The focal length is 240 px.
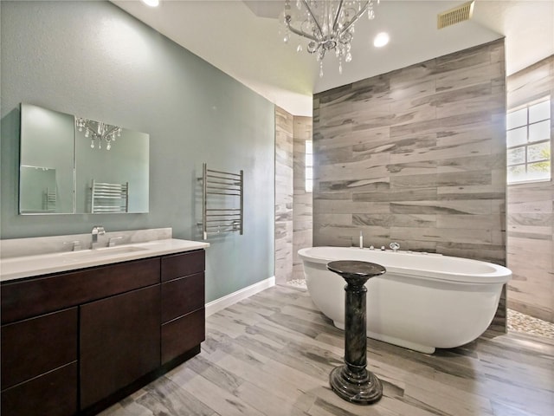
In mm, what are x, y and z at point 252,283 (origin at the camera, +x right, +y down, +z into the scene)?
(-333, 1023, 3254)

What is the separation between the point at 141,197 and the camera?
2.03m

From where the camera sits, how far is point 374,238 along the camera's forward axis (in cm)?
297

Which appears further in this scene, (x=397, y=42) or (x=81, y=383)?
(x=397, y=42)

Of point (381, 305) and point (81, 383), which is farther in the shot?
point (381, 305)

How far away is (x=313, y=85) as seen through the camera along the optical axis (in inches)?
125

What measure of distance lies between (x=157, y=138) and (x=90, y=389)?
6.00 ft

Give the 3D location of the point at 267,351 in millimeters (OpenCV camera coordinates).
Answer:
(-75, 1178, 1981)

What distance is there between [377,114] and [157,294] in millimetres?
2985

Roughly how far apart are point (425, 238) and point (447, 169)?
30.6 inches

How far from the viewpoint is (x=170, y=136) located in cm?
229

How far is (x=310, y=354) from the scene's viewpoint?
1936 mm

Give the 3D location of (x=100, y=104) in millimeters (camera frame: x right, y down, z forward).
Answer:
(-1318, -774, 1803)

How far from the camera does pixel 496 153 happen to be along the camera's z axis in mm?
2346

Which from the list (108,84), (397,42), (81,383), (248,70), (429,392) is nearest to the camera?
(81,383)

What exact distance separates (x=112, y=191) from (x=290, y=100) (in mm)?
2711

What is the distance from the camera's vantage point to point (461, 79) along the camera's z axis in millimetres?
2496

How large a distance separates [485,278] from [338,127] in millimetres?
2308

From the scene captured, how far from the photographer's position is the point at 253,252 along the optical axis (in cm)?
329

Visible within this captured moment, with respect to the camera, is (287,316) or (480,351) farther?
(287,316)

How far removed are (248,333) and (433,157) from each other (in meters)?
2.66

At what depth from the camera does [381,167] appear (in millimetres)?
2932

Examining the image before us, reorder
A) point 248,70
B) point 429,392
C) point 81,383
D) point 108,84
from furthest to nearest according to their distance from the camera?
point 248,70 > point 108,84 > point 429,392 > point 81,383
